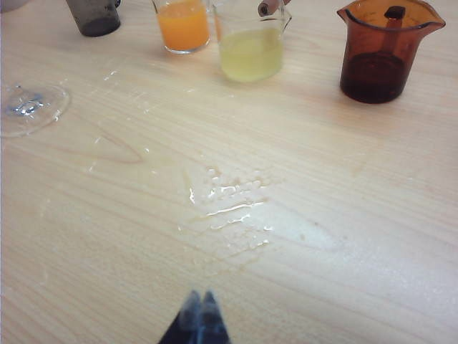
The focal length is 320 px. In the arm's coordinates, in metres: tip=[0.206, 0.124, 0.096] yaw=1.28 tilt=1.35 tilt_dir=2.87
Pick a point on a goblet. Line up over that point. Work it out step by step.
Goblet: pixel (29, 107)
Going straight down, the gripper lands: below the picture
Gap right in the picture ≈ -0.188 m
Gap up in the picture ≈ 0.209 m
Picture right, in the arm's axes = (cos(yaw), sin(yaw)) = (cos(1.28), sin(1.28)) = (0.287, 0.958)
Picture up, in the arm's axes = (-sin(yaw), cos(yaw)) = (-0.958, 0.287)
Move = gap right · picture right + gap up · picture up = -0.188 · (0.287, 0.958) + 0.209 · (-0.958, 0.287) = (-0.254, -0.120) m
New position = tip + move = (0.206, 0.124) + (-0.254, -0.120) = (-0.048, 0.004) m
Length of the move = √((-0.254)² + (-0.120)²) = 0.281 m
Lined up already (within 0.02 m)? 0.281 ≥ 0.02, so no
